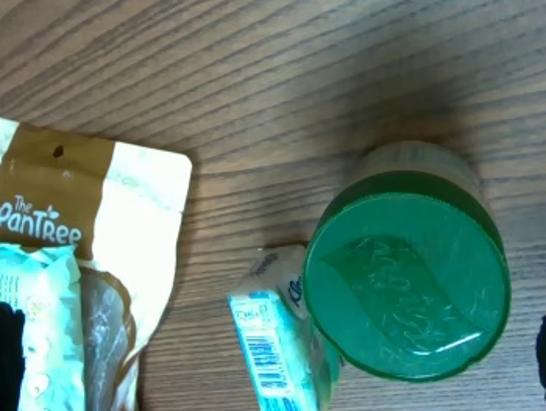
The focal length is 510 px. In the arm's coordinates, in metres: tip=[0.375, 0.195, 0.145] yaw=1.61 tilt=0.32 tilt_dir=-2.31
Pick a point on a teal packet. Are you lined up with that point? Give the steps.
Teal packet: pixel (290, 358)
Where the gripper would land: (345, 213)
Offset right in the image ≈ -0.025 m
Offset up in the image ≈ -0.077 m
Image right, in the arm's axes = (cos(yaw), sin(yaw)) = (cos(1.61), sin(1.61)) = (-0.039, 0.999)
Image up, in the arm's axes = (-sin(yaw), cos(yaw)) = (-0.999, -0.039)
Move = offset right × image right + offset up × image up = -0.025 × (-0.039, 0.999) + (-0.077) × (-0.999, -0.039) = (0.078, -0.022) m
New position = tip + move = (0.375, 0.195) + (0.078, -0.022) = (0.453, 0.173) m
Distance to move = √(0.078² + (-0.022)²) = 0.081 m
Lined up (within 0.02 m)? 0.081 ≥ 0.02, so no
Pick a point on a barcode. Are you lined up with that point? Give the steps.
Barcode: pixel (262, 344)
Where the gripper would land: (345, 213)
Offset right in the image ≈ -0.037 m
Offset up in the image ≈ -0.072 m
Image right, in the arm's axes = (cos(yaw), sin(yaw)) = (cos(1.61), sin(1.61)) = (-0.039, 0.999)
Image up, in the arm's axes = (-sin(yaw), cos(yaw)) = (-0.999, -0.039)
Move = offset right × image right + offset up × image up = -0.037 × (-0.039, 0.999) + (-0.072) × (-0.999, -0.039) = (0.073, -0.034) m
New position = tip + move = (0.375, 0.195) + (0.073, -0.034) = (0.448, 0.161) m
Distance to move = √(0.073² + (-0.034)²) = 0.081 m
Lined up (within 0.02 m)? 0.081 ≥ 0.02, so no
